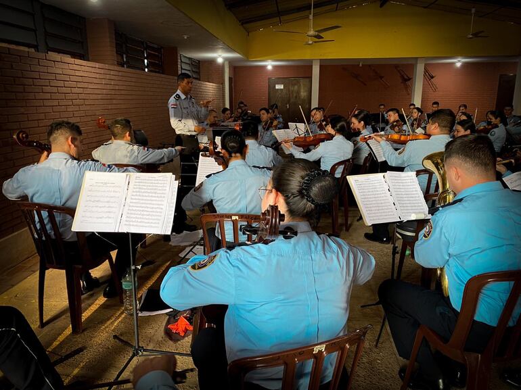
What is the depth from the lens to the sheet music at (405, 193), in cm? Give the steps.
Edges: (399, 172), (416, 220)
True size parallel to the image plane ≈ 28.7 cm
Size in pixels = √((416 − 399)² + (220 − 172)²) = 51 px
Focal length ≈ 350 px
Depth = focal length × true size / size in pixels = 350 × 28.7 / 51 = 197.0 cm
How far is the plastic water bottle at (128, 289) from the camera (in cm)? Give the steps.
Edges: (127, 271), (128, 315)
True size parallel to the image plane ≈ 29.5 cm
Size in pixels = √((128 − 127)² + (315 − 271)²) = 44 px
Depth = focal length × true size / size in pixels = 350 × 29.5 / 44 = 234.7 cm
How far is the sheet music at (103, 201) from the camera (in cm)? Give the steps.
Edges: (100, 171), (100, 232)
True size parallel to the image plane ≈ 28.4 cm
Size in pixels = 232 − 171 = 61 px
Depth = focal length × true size / size in pixels = 350 × 28.4 / 61 = 163.0 cm
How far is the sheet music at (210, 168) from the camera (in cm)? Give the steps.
Edges: (201, 152), (201, 182)
True size parallel to the image plane ≈ 24.6 cm
Size in pixels = 182 − 152 = 30 px
Depth = focal length × true size / size in pixels = 350 × 24.6 / 30 = 287.0 cm
